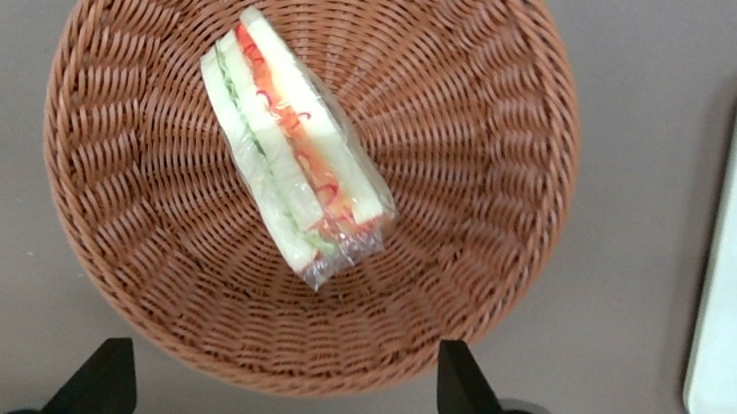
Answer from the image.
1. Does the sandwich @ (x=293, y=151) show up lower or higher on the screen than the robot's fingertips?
The sandwich @ (x=293, y=151) is higher in the photo.
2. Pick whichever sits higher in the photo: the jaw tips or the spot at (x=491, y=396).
In the photo, the jaw tips appear higher than the spot at (x=491, y=396).
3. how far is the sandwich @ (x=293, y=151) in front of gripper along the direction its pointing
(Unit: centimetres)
Looking down the gripper's axis, the fingertips are behind the sandwich @ (x=293, y=151) by 8.1 cm.
